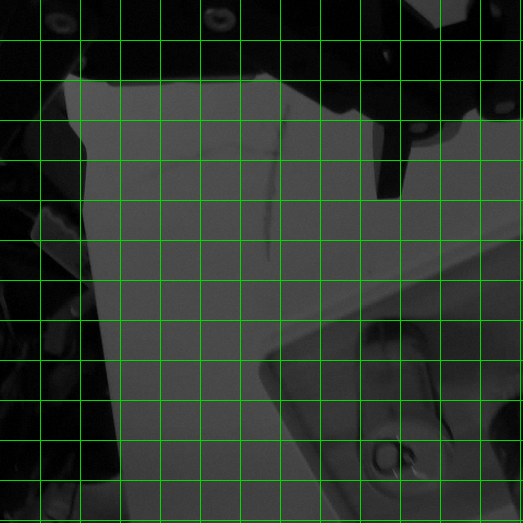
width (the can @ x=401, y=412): 0.050 meters
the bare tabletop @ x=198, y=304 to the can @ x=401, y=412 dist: 0.190 meters
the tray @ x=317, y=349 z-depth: 0.485 meters
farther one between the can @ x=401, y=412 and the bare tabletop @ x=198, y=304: The bare tabletop
